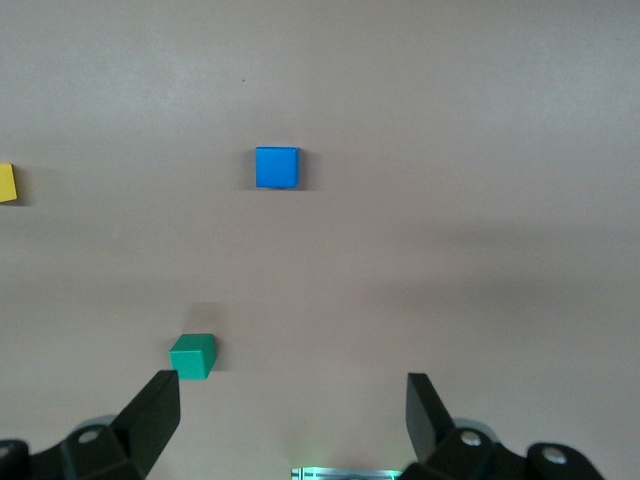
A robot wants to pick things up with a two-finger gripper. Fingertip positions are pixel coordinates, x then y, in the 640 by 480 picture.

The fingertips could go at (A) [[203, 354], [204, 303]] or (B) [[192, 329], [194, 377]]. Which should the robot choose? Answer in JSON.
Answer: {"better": "B", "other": "finger_hits_object"}

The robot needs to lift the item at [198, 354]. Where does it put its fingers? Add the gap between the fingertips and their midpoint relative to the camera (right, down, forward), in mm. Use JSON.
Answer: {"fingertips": [[169, 339], [219, 367]], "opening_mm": 86, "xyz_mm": [-194, 171, 586]}

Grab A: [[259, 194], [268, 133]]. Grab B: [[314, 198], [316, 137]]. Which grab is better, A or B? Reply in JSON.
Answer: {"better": "A", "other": "misses"}

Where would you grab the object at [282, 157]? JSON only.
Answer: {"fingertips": [[252, 166], [307, 166]]}

